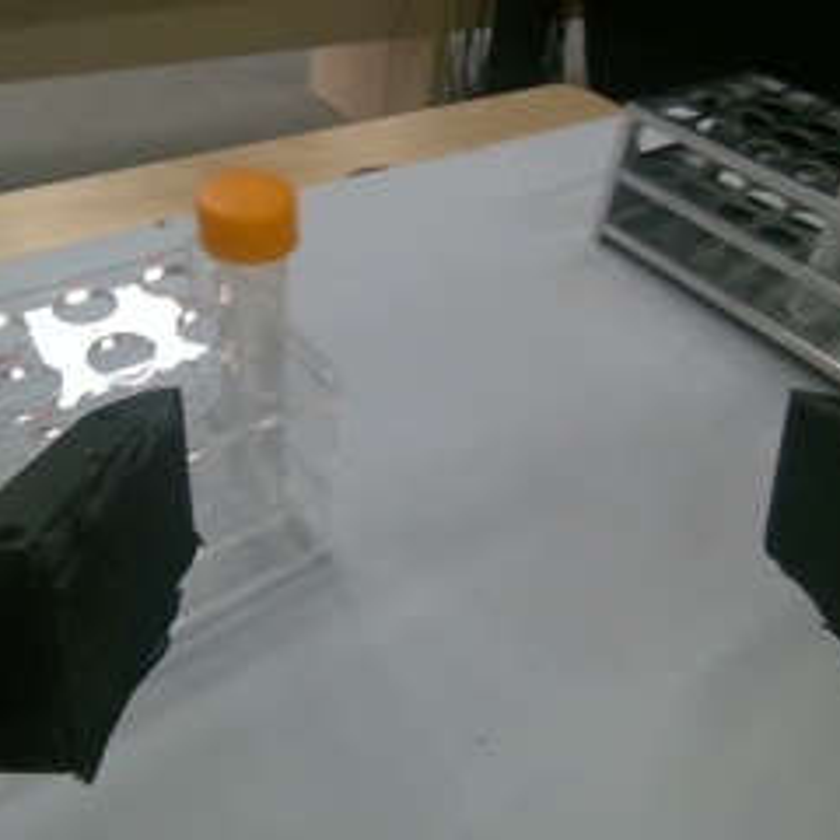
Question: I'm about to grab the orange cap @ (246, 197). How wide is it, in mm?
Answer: Roughly 20 millimetres.

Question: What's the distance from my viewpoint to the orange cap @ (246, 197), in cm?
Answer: Somewhere near 15.4 centimetres.

